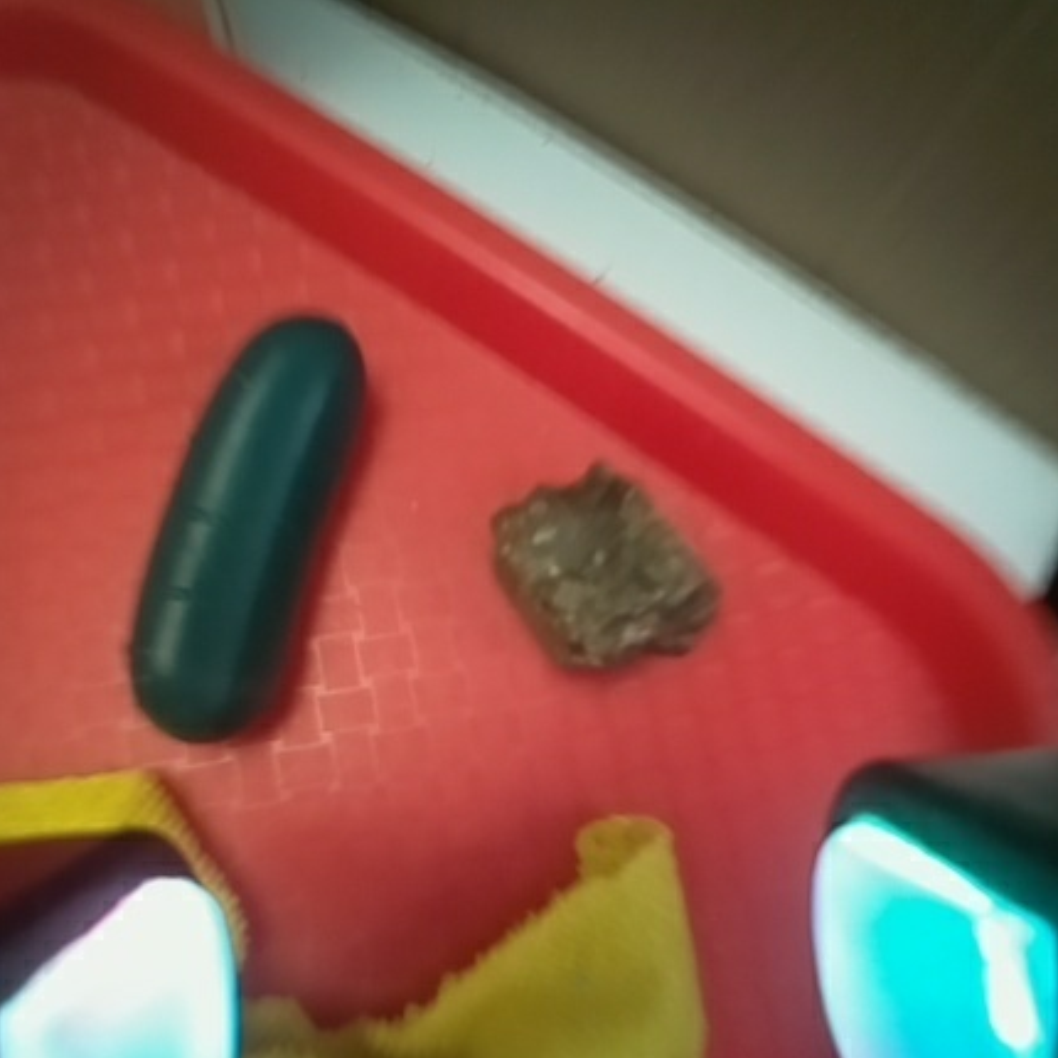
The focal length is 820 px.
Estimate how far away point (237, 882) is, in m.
0.132
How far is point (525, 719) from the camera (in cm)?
14.4
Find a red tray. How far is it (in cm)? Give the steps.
Pixel: (52, 205)
Edge pixels: (253, 915), (497, 229)
Size in pixels = sqrt((497 - 253)**2 + (915 - 229)**2) = 728 px
Physical size ~ 12.4 cm
Distance from the camera = focal length * physical size / size in pixels = 820 * 12.4 / 728 = 14.0 cm
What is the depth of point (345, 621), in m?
0.143
